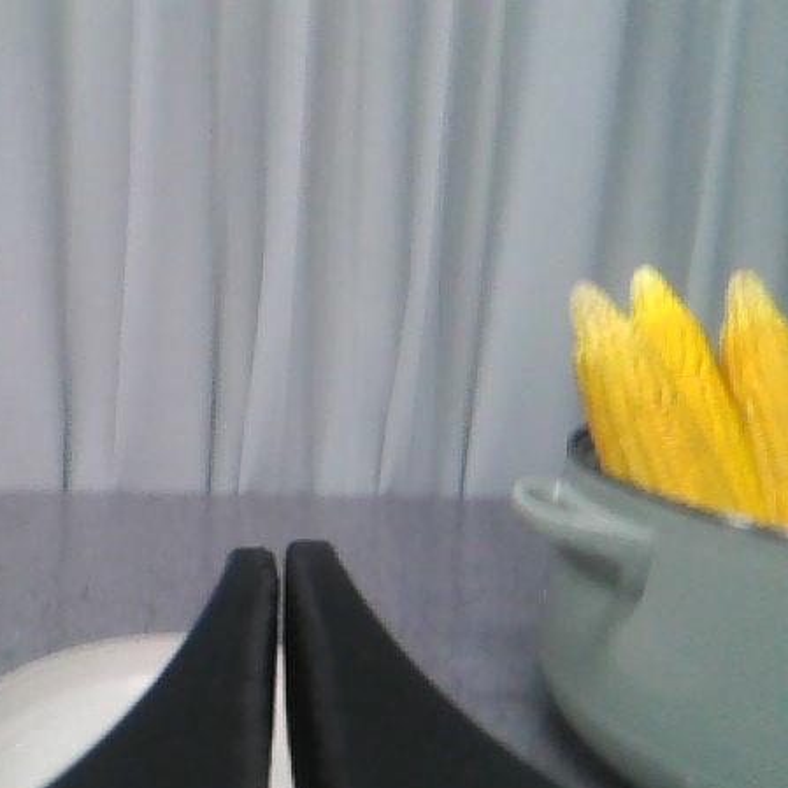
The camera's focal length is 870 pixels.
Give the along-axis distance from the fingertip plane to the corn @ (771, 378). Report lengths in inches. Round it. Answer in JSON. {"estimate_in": 13}
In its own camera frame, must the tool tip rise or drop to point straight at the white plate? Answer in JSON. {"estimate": "down"}
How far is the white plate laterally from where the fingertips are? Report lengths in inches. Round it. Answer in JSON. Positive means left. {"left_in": 4}
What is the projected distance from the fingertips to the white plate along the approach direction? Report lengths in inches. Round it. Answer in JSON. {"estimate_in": 7}
